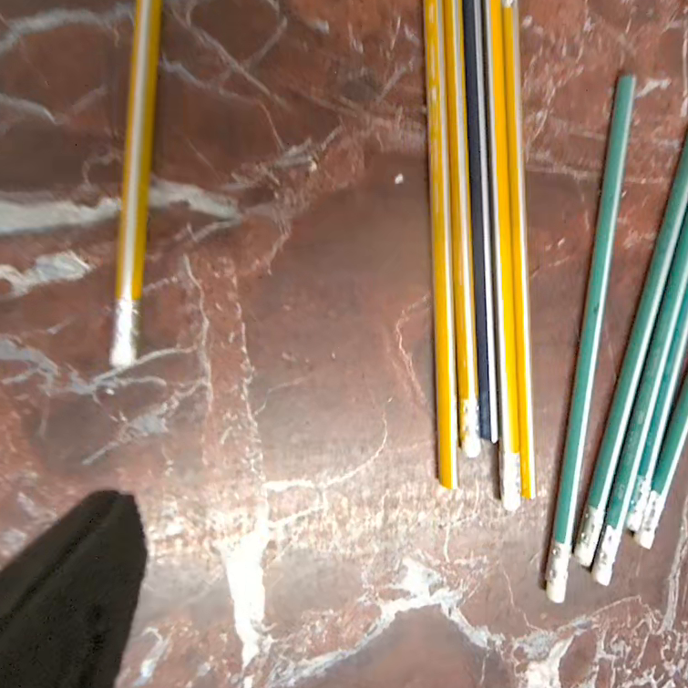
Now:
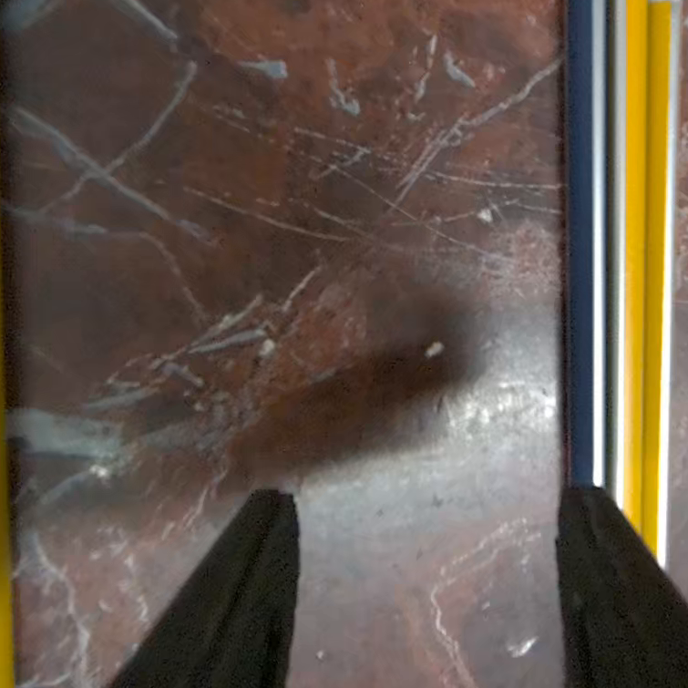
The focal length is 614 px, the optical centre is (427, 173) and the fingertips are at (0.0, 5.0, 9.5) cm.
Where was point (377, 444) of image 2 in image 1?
[367, 228]
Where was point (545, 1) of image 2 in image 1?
[452, 4]
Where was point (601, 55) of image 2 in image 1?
[479, 30]
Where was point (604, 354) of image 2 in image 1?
[487, 190]
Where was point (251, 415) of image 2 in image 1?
[303, 204]
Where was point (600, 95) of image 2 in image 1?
[480, 48]
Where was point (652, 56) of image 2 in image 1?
[505, 33]
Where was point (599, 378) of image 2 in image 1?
[485, 205]
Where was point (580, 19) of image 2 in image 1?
[469, 14]
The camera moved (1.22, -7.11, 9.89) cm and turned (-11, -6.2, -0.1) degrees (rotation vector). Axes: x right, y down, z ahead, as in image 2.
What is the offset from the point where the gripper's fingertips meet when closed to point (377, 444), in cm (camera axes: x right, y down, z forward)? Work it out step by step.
Match in image 1: (367, 228)
Lens distortion: small
With the camera's turn undone = (367, 228) rotated by (11, 6.2, 0.1) degrees = (434, 110)
Parallax in y = 110 − 444 = -334 px
Pixels from centre = 110 − 173 = -63 px
Depth = (focal length × move down − pixels from centre × move ahead) / parallax = (614 × (-7.11) − (-63) × 9.89) / (-334) = (-4365.54 − (-623.07)) / (-334) = -3742.47 / (-334) = 11.2 cm
Right of the camera ≈ -0.9 cm
Down from the camera ≈ 4.6 cm
Offset = (right, down, depth) − fingertips = (-0.9, 4.6, 11.2) − (0.0, 5.0, 9.5) = (-0.9, -0.4, 1.7) cm
Is that point where the fingertips would close? no
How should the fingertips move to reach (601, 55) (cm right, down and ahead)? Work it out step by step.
Match in image 1: (479, 30)
Lens distortion: small
With the camera's turn undone = (479, 30) rotated by (11, 6.2, 0.1) degrees = (553, -105)
Parallax in y = -105 − 55 = -160 px
Pixels from centre = -105 − 173 = -278 px
Depth = (focal length × move down − pixels from centre × move ahead) / parallax = (614 × (-7.11) − (-278) × 9.89) / (-160) = (-4365.54 − (-2749.42)) / (-160) = -1616.12 / (-160) = 10.1 cm
Right of the camera = (x − centre x) × depth / focal length = (601 − 427) × 10.1 / 614 = 2.9 cm
Down from the camera = (y − centre y) × depth / focal length = (55 − 173) × 10.1 / 614 = -1.9 cm
Offset = (right, down, depth) − fingertips = (2.9, -1.9, 10.1) − (0.0, 5.0, 9.5) = (2.9, -6.9, 0.6) cm
Is that point where the fingertips would close? no
